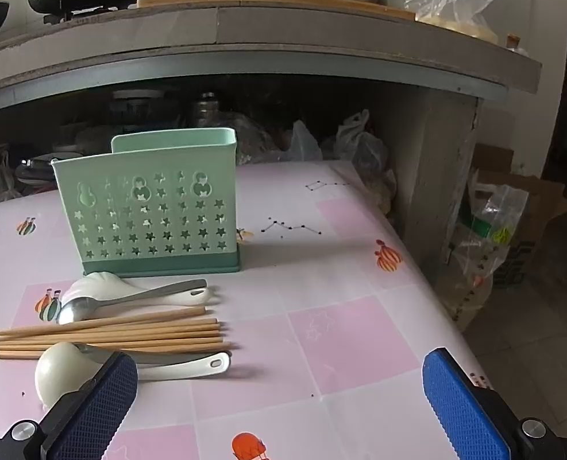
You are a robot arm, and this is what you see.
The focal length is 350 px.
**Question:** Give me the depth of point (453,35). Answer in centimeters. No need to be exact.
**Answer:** 48 centimeters

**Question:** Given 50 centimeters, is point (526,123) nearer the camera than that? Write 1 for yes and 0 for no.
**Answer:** 0

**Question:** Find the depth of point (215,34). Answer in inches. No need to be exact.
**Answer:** 17 inches

